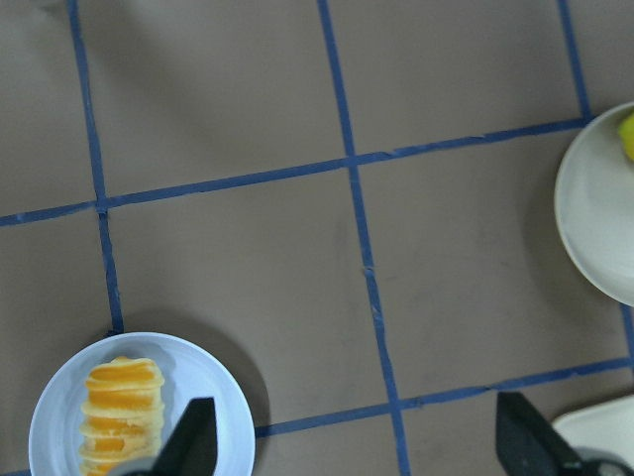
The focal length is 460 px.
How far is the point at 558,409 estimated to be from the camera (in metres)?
0.48

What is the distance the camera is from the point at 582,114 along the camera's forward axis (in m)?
0.48

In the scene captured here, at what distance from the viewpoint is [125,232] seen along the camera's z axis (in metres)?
0.48

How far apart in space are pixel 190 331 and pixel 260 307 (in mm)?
76

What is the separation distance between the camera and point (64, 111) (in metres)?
0.48

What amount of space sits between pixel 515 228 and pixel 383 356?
193mm

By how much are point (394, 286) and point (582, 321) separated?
0.667 feet

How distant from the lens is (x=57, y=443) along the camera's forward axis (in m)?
0.46

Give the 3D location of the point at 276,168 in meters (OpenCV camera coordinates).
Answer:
(-0.044, -0.073, 0.482)

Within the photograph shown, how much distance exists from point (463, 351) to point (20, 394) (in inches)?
18.24

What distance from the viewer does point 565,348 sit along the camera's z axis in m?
0.48

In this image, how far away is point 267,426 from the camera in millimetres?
477

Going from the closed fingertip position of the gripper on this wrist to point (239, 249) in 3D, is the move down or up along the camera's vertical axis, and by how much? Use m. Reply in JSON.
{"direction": "up", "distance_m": 0.046}

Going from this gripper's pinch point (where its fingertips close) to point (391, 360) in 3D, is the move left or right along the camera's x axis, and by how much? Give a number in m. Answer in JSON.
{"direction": "right", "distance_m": 0.064}

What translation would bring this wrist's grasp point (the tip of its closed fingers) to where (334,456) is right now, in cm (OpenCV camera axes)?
(0.4, 17.0, 32.1)

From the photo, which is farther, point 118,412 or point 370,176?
point 370,176

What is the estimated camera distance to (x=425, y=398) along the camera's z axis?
481 millimetres

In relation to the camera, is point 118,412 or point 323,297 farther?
point 323,297

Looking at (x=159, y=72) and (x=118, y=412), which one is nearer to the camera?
(x=118, y=412)

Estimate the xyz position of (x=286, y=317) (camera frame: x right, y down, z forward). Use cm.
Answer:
(-3.4, 8.3, 48.1)

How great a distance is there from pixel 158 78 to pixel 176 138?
0.211ft

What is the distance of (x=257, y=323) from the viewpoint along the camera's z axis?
1.577 ft

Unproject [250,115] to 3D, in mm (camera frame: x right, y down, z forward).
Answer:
(-72, -128, 482)

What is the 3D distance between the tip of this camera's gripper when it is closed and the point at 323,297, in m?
0.32

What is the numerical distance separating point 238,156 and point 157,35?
15.1 centimetres
